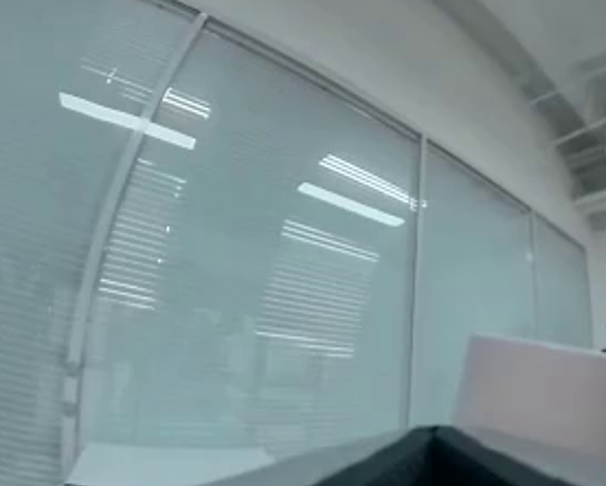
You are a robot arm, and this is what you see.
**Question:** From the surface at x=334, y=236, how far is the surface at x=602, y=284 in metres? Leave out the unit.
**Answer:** 3.3

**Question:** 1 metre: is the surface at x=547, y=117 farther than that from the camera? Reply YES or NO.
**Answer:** YES.

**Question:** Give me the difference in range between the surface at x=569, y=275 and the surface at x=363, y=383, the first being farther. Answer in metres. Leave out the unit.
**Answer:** 1.1

